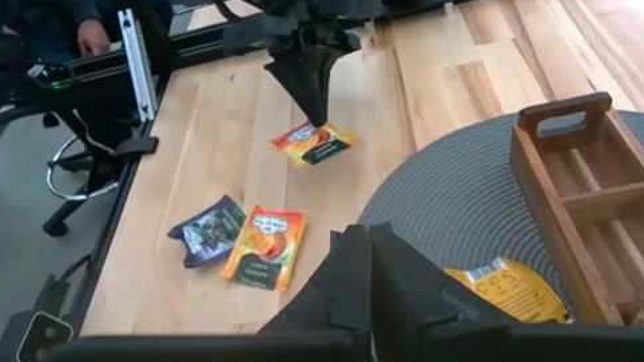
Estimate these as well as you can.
The depth of the point at (341, 286) is 7 centimetres.
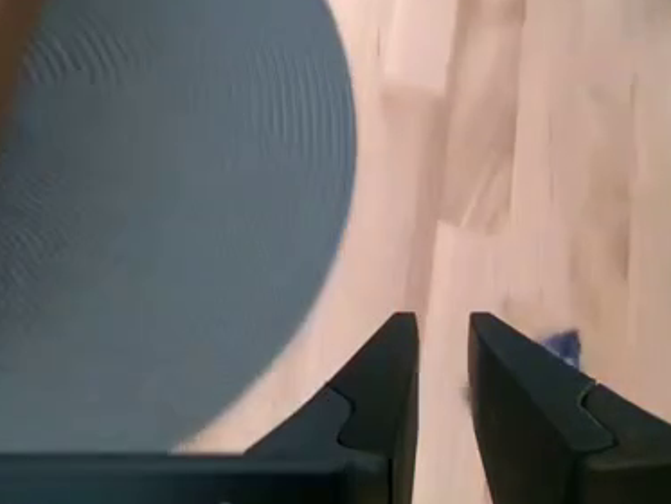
The depth of the point at (89, 378) is 26 centimetres.
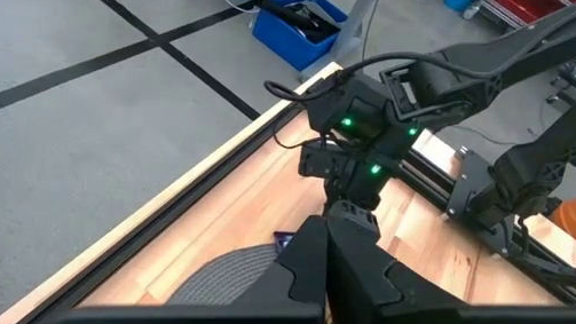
The depth of the point at (97, 164) is 139 centimetres.
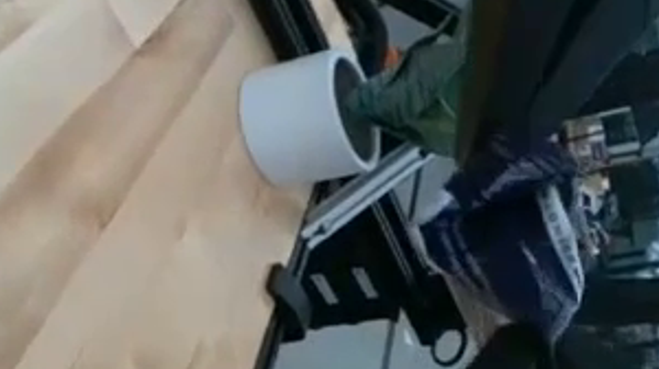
The depth of the point at (324, 73) is 53 centimetres.
